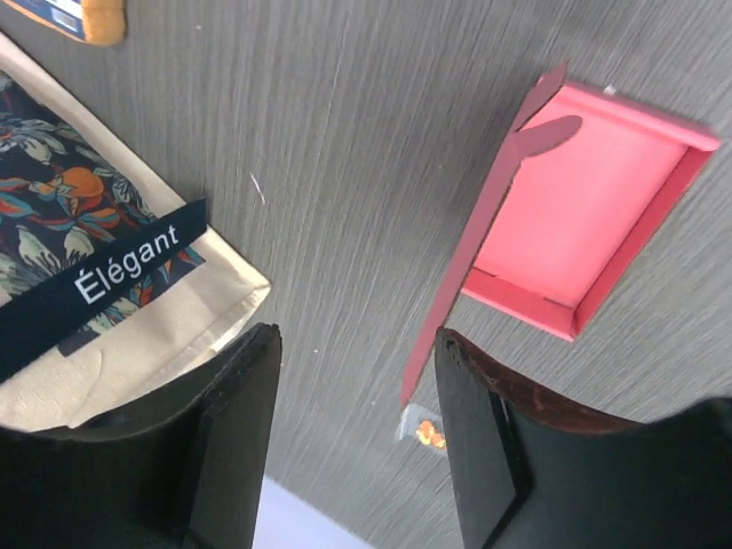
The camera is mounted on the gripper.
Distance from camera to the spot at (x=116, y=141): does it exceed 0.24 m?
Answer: yes
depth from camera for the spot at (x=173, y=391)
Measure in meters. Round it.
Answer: 0.09 m
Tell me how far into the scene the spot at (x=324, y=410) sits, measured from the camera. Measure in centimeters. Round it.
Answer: 46 cm
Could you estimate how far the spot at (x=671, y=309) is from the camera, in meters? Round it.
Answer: 0.26 m
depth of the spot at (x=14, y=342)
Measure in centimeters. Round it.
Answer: 25 cm
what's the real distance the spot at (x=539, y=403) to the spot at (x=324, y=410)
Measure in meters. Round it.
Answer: 0.41 m
